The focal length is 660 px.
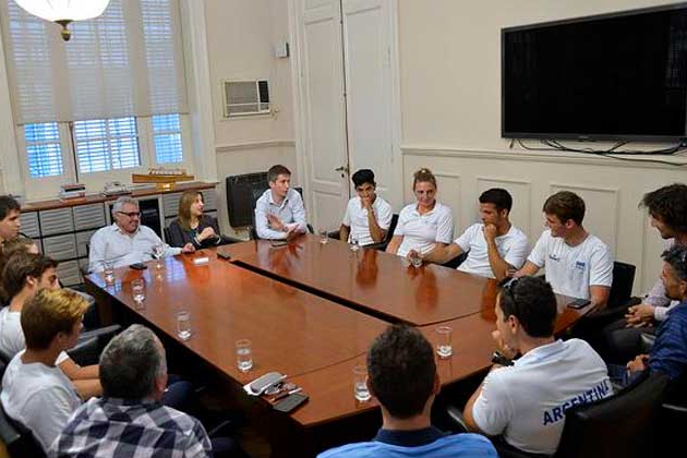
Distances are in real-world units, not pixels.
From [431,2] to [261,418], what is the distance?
4071 mm

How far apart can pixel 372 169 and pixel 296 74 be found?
4.88 feet

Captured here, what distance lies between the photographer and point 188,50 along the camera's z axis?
684 cm

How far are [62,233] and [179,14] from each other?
2558 mm

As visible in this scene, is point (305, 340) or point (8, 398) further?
point (305, 340)

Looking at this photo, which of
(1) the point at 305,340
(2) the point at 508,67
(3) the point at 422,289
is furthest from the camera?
(2) the point at 508,67

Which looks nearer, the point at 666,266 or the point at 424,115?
the point at 666,266

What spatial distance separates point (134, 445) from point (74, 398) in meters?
0.70

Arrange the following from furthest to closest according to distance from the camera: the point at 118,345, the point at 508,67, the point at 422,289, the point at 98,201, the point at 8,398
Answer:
the point at 98,201
the point at 508,67
the point at 422,289
the point at 8,398
the point at 118,345

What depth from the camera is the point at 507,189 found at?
5.12 meters

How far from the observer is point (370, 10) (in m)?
6.03

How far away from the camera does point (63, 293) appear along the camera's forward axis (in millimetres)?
2462

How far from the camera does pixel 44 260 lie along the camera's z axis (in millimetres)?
3107

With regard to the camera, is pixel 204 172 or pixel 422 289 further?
pixel 204 172

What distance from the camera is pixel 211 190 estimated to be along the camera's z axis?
6.78 m

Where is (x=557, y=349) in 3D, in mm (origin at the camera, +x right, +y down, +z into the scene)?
(673, 378, 2096)

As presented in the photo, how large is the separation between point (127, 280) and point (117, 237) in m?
0.72

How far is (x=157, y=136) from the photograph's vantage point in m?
6.97

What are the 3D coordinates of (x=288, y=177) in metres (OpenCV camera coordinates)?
(-0.42, -0.39, 5.06)

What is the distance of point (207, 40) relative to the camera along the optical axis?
6.84m

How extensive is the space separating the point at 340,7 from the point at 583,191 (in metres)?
3.03

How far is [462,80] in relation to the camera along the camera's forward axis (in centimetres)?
533

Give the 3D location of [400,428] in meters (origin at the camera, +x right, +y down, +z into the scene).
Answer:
(0.13, 0.46, 1.55)
